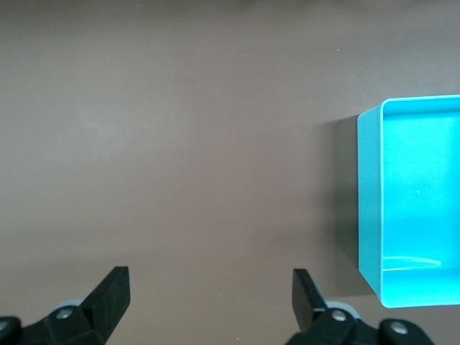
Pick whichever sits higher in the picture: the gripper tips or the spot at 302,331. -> The gripper tips.
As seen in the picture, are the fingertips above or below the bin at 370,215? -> Below.
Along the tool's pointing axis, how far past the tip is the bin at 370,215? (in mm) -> 292 millimeters.
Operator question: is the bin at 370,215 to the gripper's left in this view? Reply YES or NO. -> NO.
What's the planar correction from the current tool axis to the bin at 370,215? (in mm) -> 245 millimeters to the right; 44 millimeters down.
